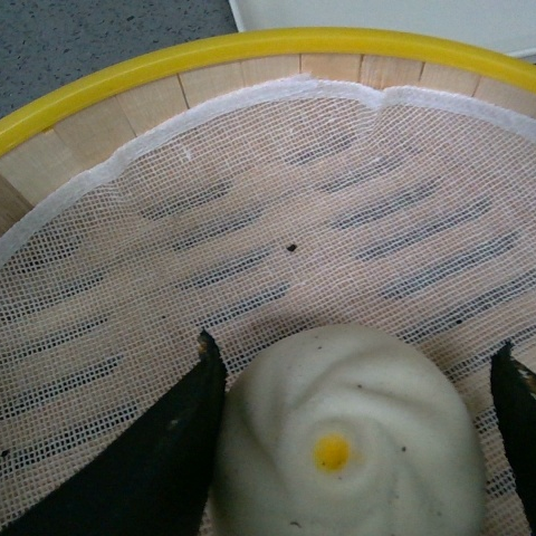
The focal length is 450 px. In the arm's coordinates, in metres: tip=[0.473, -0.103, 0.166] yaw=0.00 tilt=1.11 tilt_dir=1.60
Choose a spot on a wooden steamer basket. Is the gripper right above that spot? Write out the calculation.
Wooden steamer basket: pixel (20, 159)
Going straight down, the gripper lands at: (353, 368)
Gap right in the image ≈ -0.082 m
Gap up in the image ≈ 0.045 m
Image right, in the arm's axes = (cos(yaw), sin(yaw)) = (cos(0.00), sin(0.00)) = (1.000, 0.000)
Image up, in the arm's axes = (-sin(yaw), cos(yaw)) = (0.000, 1.000)
Move = gap right × image right + gap up × image up = -0.082 × (1.000, 0.000) + 0.045 × (0.000, 1.000) = (-0.082, 0.045) m
Goal = tip + move = (0.473, -0.103) + (-0.082, 0.045) = (0.391, -0.058) m
Length of the move = √((-0.082)² + 0.045²) = 0.094 m
Lined up (within 0.02 m)? 0.094 ≥ 0.02, so no
